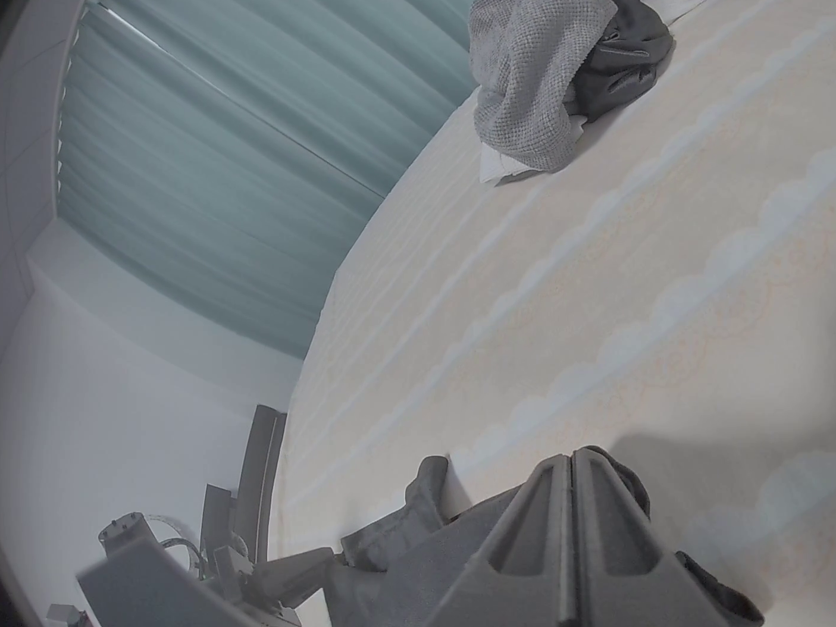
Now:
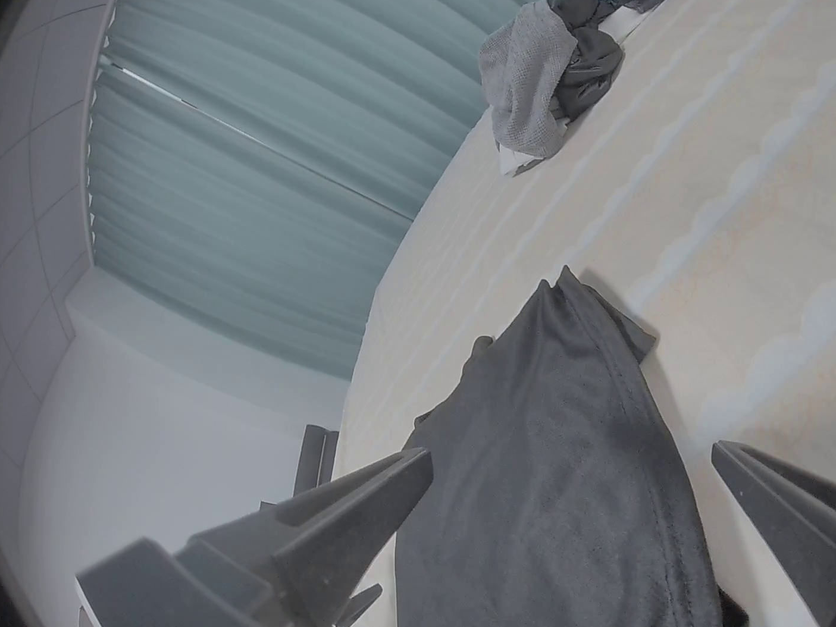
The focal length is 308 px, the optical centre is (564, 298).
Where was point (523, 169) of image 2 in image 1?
[512, 179]
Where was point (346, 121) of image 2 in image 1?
[324, 83]
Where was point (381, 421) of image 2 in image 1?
[318, 460]
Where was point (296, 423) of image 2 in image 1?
[247, 402]
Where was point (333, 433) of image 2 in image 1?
[282, 418]
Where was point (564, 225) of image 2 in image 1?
[573, 311]
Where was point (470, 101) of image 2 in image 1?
[461, 76]
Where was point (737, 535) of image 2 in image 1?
out of view
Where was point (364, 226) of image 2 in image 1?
[331, 200]
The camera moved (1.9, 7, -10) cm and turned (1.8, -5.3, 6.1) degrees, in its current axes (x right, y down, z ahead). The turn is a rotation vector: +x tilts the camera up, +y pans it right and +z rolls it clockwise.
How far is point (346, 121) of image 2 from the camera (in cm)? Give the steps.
Match in image 1: (324, 83)
Lens distortion: too large to triangulate
Depth by eye ≈ 113.0 cm
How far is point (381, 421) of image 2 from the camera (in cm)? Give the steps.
Match in image 1: (318, 460)
Lens distortion: too large to triangulate
Depth by eye ≈ 47.0 cm
